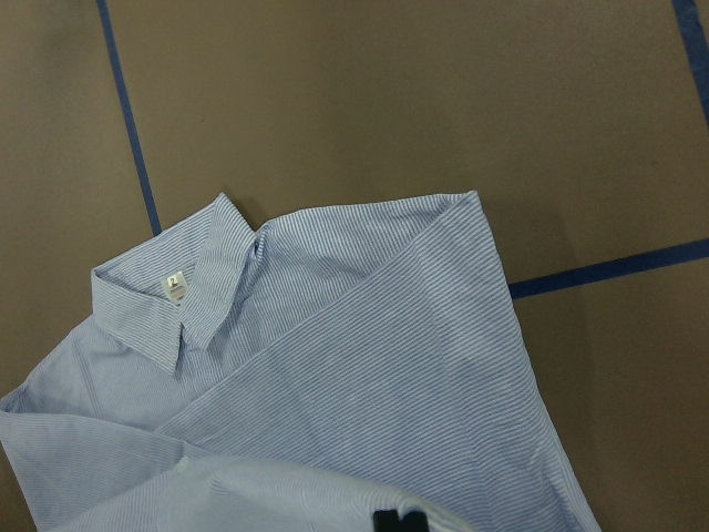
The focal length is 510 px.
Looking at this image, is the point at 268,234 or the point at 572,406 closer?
the point at 572,406

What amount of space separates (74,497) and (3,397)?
0.129 metres

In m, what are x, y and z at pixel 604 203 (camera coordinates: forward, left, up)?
(0.295, -0.143, 0.035)

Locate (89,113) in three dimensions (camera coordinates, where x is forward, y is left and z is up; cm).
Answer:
(45.6, 23.8, 13.4)

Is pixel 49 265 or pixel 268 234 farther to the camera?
pixel 49 265

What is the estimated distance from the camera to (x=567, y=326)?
306mm

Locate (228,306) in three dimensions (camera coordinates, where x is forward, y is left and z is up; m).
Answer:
(0.399, 0.099, -0.033)

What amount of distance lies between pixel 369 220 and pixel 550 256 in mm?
118

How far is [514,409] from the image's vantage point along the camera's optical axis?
12.47 inches

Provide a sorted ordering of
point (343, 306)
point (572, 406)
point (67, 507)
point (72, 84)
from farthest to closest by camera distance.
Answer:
point (67, 507) → point (72, 84) → point (343, 306) → point (572, 406)

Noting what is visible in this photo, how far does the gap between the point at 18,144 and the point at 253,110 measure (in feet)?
0.910

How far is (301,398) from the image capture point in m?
0.382

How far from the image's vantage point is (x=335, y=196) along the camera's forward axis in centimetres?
36.3

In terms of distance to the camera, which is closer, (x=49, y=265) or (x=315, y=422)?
(x=315, y=422)

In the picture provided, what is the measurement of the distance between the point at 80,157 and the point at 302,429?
315 millimetres

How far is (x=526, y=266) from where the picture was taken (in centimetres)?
31.4

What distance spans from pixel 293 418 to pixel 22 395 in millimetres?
322

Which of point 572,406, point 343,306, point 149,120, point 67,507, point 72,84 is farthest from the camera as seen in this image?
point 67,507

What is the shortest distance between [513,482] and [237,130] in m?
0.314

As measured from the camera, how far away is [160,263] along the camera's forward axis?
432mm

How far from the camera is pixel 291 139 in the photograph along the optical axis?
0.374 metres

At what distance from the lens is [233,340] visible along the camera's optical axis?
40.3 cm

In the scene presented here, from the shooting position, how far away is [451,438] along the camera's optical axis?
0.336 meters
